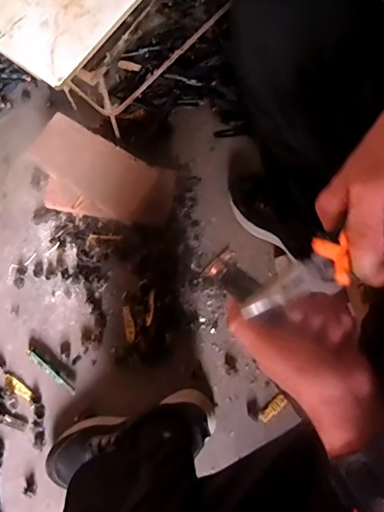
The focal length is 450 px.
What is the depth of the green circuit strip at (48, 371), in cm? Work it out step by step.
Edges: (27, 351), (75, 390)
Physical span ≈ 10.3 cm
Span in the image = sqrt((75 - 27)^2 + (390 - 351)^2) = 62 px
Distance from the camera = focal length * physical span / span in the image = 450 * 10.3 / 62 = 74.8 cm
